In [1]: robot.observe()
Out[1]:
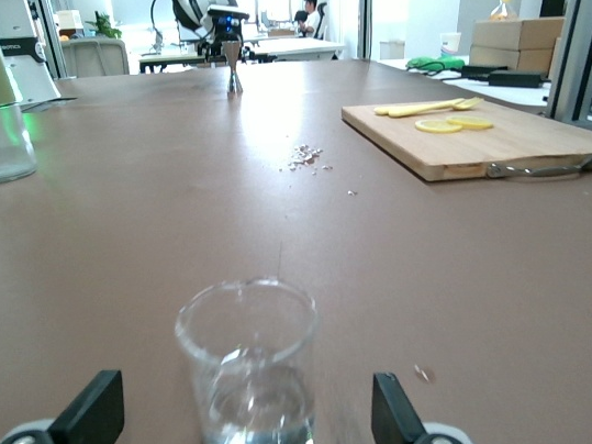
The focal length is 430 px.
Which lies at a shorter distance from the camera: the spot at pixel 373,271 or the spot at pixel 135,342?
the spot at pixel 135,342

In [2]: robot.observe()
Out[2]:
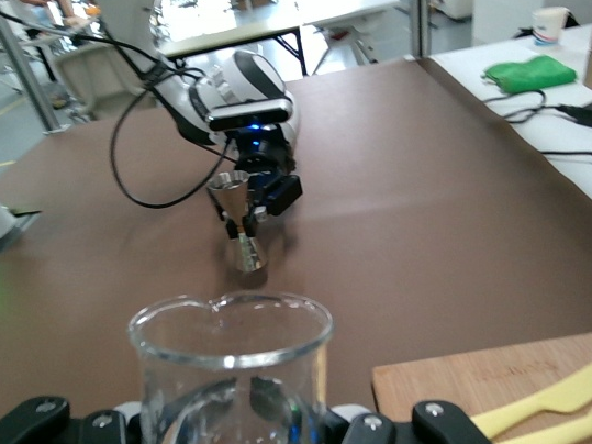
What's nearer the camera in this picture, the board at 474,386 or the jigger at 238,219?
the board

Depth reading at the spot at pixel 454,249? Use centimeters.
53.5 centimeters

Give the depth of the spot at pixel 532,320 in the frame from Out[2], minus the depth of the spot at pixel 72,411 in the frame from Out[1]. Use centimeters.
31.3 centimeters

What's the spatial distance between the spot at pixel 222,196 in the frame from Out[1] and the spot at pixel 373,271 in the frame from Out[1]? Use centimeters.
18.6 centimeters

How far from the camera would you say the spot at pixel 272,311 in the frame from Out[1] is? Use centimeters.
24.4 centimeters

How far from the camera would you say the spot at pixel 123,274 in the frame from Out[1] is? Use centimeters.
28.4 centimeters

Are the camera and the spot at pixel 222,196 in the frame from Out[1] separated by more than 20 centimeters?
yes

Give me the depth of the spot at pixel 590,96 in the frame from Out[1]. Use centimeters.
58.8 centimeters

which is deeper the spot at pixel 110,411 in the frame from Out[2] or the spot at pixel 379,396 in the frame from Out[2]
the spot at pixel 379,396 in the frame from Out[2]

